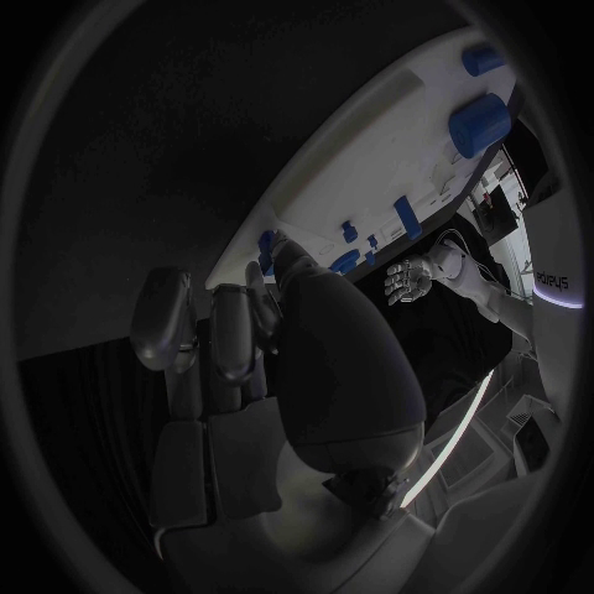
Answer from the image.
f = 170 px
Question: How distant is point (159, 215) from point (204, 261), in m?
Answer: approx. 0.062 m

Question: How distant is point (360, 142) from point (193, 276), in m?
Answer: approx. 0.160 m

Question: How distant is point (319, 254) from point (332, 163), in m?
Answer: approx. 0.157 m

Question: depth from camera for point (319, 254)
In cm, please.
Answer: approx. 23.2 cm

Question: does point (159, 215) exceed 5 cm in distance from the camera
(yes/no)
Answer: yes

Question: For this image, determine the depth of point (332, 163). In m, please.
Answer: approx. 0.077 m

